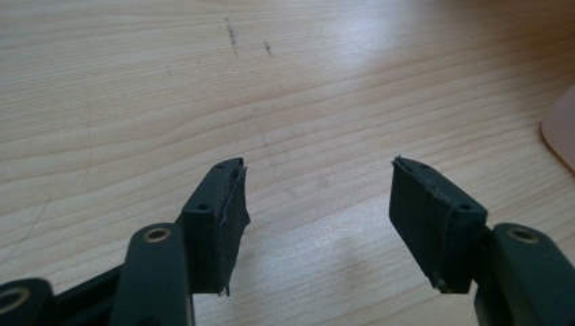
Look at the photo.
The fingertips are 3.4 cm off the work surface.
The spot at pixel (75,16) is 0.0 cm above the work surface.
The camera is 13.1 cm above the work surface.
